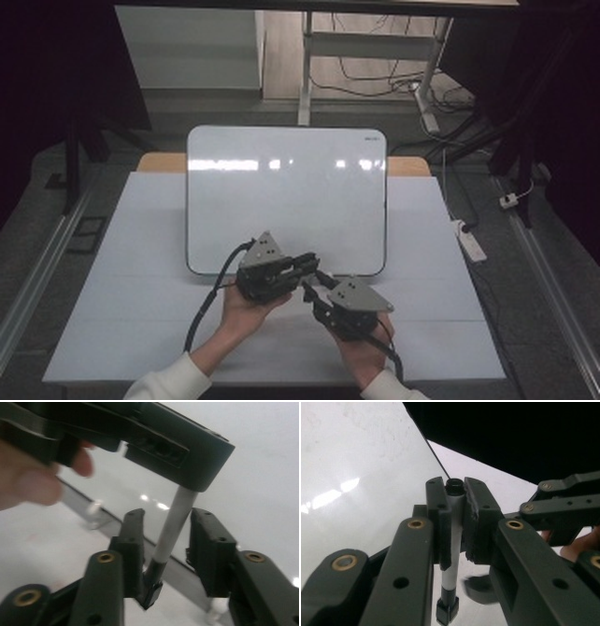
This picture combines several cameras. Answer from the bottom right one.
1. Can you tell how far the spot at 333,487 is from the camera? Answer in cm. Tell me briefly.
Estimated at 17.4 cm.
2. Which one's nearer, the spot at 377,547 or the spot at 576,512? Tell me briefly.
The spot at 576,512, by the look of it.
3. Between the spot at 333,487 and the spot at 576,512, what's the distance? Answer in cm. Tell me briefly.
Estimated: 18.5 cm.
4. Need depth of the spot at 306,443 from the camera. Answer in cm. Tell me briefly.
Somewhere near 16.7 cm.
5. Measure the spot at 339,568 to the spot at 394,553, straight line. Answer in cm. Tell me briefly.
~1.7 cm
